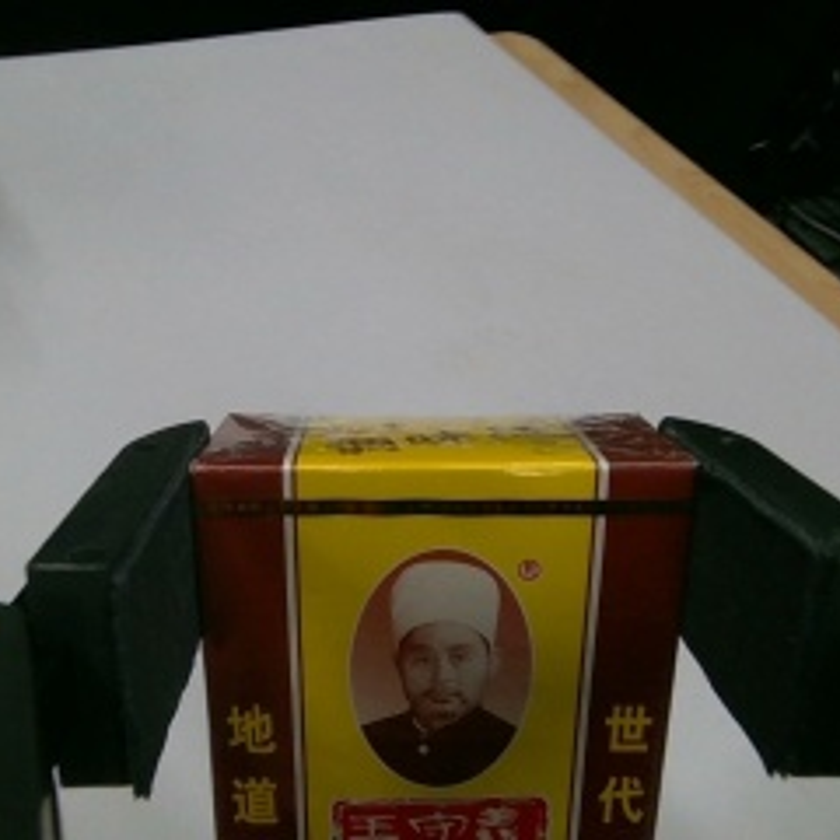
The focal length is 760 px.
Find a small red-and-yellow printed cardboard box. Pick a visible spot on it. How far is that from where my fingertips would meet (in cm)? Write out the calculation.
Where the fingertips would meet: pixel (429, 463), depth ≈ 11.2 cm
Small red-and-yellow printed cardboard box: pixel (446, 554), depth ≈ 8.2 cm
Ahead = object depth − fingertip depth = 8.2 − 11.2 = -3.0 cm
Right of the fingertips ≈ -0.1 cm
Down from the fingertips ≈ 0.8 cm
Total distance = √(ahead² + right² + down²) = √((-3.0)² + (-0.1)² + 0.8²) = 3.1 cm
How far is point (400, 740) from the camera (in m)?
0.09
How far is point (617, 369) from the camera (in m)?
0.35
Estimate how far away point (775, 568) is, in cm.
7.0
